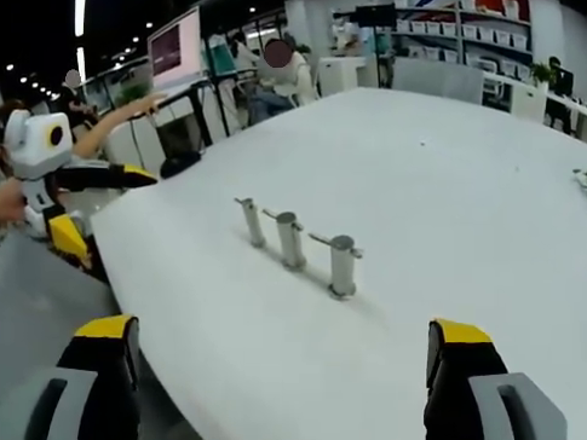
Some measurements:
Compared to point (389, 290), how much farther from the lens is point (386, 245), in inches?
1.8 inches
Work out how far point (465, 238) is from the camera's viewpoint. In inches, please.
10.4 inches
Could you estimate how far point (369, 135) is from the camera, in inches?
21.6 inches
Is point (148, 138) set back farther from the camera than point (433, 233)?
yes
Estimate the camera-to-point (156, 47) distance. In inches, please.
27.1 inches
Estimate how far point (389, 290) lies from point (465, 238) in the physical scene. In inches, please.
5.1 inches
